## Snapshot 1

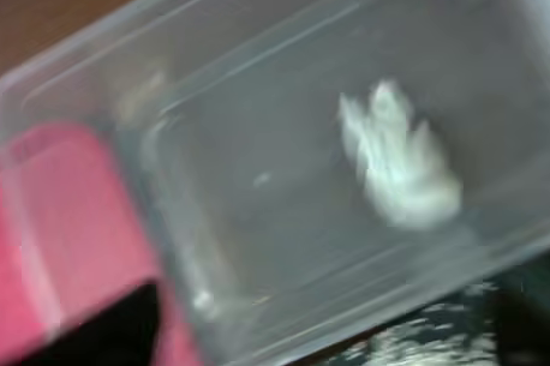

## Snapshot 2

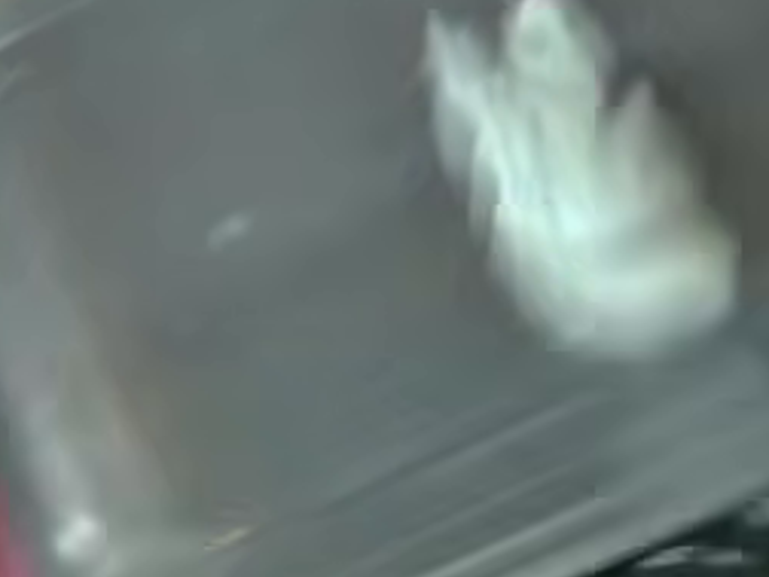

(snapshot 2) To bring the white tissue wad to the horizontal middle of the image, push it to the left.
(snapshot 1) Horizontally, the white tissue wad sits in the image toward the right.
